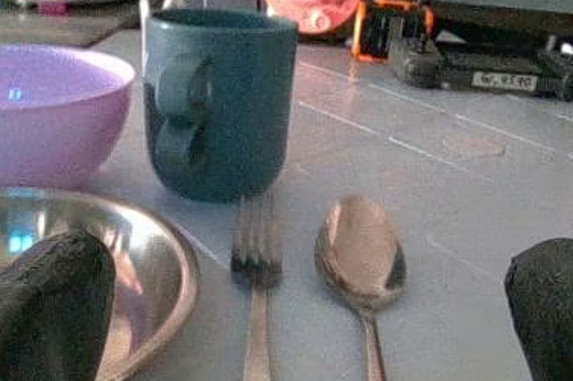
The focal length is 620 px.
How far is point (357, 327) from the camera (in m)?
0.24
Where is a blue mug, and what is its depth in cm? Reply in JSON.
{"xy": [218, 64], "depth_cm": 27.8}
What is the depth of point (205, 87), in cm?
28.0
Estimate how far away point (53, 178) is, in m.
0.28
